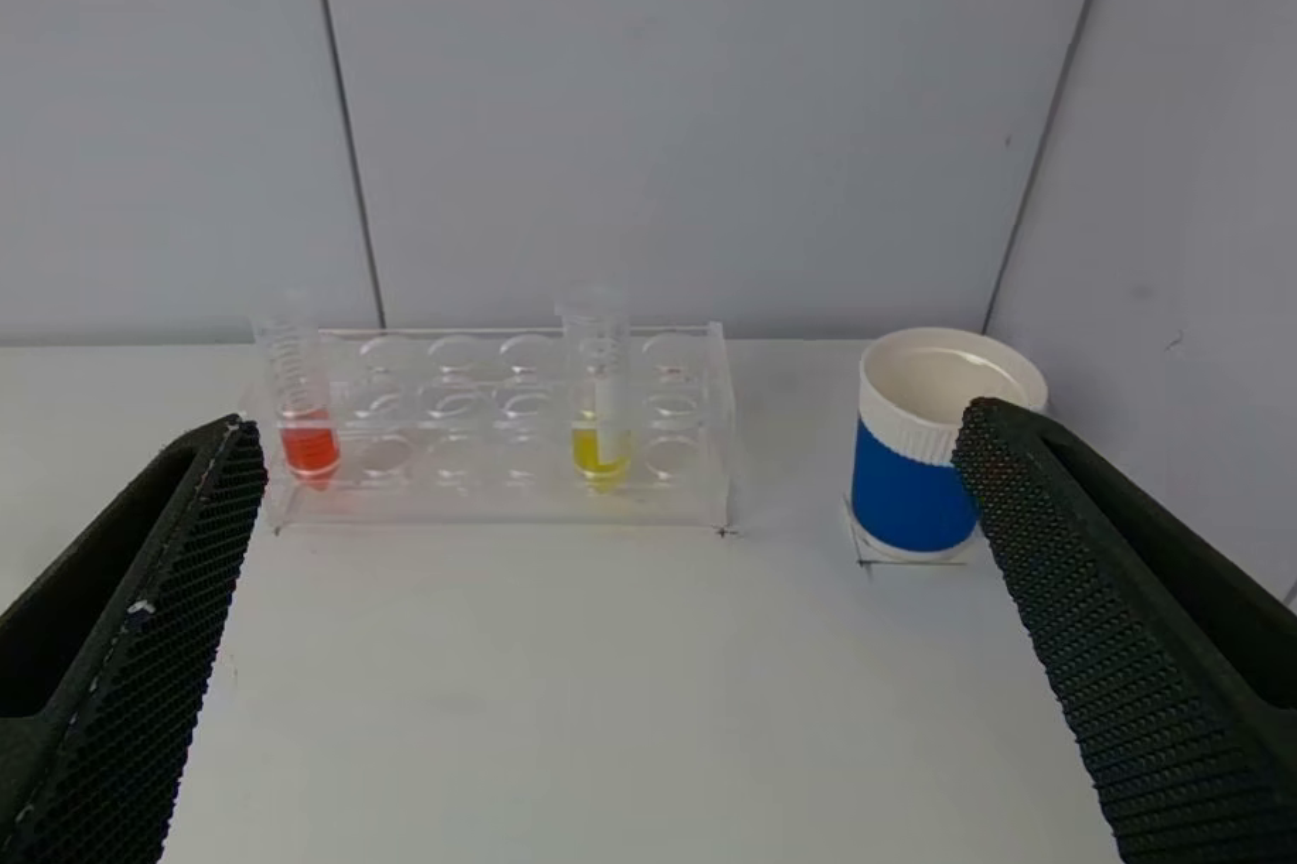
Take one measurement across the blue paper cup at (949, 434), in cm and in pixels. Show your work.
Actual size: about 10.7 cm
Edge pixels: (940, 559), (958, 331)
Apparent size = sqrt((958 - 940)^2 + (559 - 331)^2) = 229 px
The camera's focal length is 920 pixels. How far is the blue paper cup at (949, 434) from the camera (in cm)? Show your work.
Distance from the camera = focal length * actual size / apparent size = 920 * 10.7 / 229 = 43.0 cm
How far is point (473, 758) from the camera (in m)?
0.374
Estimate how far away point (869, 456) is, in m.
0.421
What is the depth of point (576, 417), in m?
0.431
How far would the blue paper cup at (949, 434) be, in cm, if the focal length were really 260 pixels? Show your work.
Distance from the camera = focal length * actual size / apparent size = 260 * 10.7 / 229 = 12.1 cm
